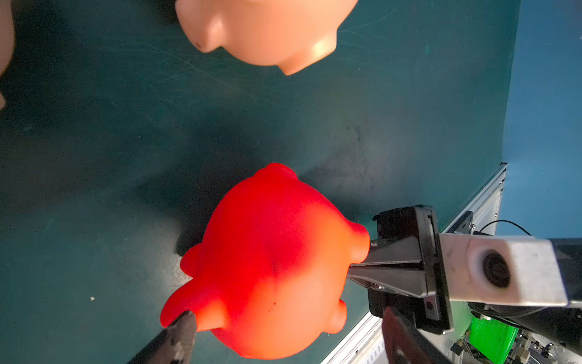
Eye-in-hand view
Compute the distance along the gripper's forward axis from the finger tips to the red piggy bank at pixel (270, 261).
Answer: 16mm
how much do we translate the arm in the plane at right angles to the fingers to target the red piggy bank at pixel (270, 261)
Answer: 9mm to the left / 9mm up
